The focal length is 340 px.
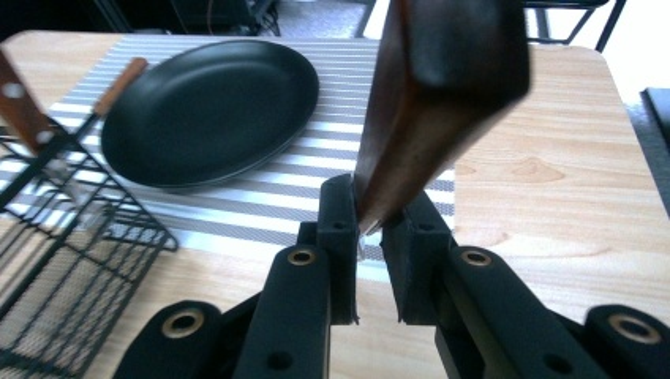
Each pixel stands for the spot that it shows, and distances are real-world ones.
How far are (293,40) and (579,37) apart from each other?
111.7 cm

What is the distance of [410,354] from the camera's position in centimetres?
20.7

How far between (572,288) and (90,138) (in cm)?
44.9

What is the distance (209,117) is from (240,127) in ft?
0.130

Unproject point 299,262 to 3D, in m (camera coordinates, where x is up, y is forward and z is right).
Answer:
(-0.015, 0.071, -0.007)

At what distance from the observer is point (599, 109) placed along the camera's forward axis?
12.09 inches

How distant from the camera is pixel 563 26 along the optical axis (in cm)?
133.4

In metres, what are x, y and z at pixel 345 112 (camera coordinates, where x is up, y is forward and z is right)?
(0.077, 0.341, 0.012)

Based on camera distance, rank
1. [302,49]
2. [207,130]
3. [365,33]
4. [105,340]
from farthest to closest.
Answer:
[365,33] > [302,49] > [207,130] > [105,340]

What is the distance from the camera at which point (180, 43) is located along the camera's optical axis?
0.460 metres

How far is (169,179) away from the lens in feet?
0.934

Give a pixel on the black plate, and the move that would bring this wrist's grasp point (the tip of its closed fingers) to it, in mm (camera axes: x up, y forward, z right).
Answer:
(210, 111), offset (89, 237, -134)

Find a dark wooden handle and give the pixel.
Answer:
[430, 103]

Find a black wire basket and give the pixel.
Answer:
[49, 261]

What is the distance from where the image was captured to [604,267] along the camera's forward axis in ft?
0.738

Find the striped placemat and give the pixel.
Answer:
[316, 196]

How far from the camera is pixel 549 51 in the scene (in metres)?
0.364

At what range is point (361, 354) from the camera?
0.689 feet

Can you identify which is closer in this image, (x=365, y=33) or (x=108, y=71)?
(x=108, y=71)

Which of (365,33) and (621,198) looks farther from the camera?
(365,33)

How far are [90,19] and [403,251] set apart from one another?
5.683 ft
